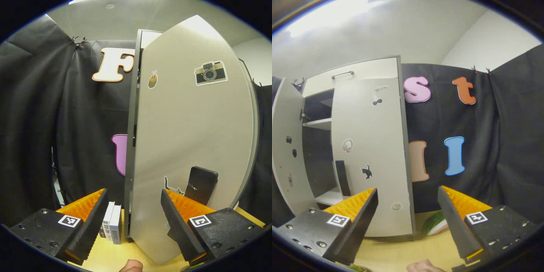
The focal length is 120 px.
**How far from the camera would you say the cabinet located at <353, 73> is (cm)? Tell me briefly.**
The distance from the camera to the cabinet located at <353, 73> is 45.1 cm.

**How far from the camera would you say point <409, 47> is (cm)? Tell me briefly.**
The distance from the camera to point <409, 47> is 162.3 cm.

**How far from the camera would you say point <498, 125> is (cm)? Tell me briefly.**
The distance from the camera to point <498, 125> is 84.0 cm.

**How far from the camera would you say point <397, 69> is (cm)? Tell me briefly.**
The distance from the camera to point <397, 69> is 46.0 cm.

